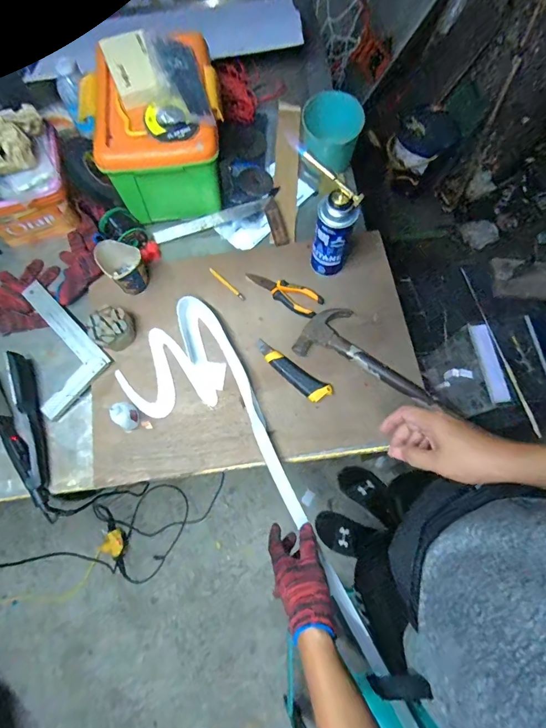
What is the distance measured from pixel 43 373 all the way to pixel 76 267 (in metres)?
0.218

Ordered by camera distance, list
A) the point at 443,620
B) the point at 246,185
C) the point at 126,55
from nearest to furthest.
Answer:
the point at 443,620, the point at 126,55, the point at 246,185

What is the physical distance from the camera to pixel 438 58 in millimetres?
1397

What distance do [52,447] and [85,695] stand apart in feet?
3.422

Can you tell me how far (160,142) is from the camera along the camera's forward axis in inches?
25.70

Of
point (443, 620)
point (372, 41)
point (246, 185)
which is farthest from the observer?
point (372, 41)

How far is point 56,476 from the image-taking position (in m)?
0.677

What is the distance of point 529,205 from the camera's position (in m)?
1.617

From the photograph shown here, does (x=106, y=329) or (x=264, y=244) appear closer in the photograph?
(x=106, y=329)

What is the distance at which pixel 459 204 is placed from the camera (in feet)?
5.082

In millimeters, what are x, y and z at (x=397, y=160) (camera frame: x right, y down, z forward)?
(469, -768, 1461)

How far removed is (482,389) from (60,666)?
1.454m

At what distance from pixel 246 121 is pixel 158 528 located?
1.243 metres

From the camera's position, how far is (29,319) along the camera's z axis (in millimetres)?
745

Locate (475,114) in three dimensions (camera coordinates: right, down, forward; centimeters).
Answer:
(71.3, -87.7, 136.0)

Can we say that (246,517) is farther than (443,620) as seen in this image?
Yes

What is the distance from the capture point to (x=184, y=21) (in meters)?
1.040

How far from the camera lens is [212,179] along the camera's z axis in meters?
0.734

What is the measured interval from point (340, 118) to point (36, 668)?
1738 mm

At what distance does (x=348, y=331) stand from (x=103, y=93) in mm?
609

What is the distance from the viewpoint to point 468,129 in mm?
1395

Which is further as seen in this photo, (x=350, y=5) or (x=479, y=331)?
(x=350, y=5)

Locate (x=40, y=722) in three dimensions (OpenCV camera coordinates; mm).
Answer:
(-693, 1065, 1151)
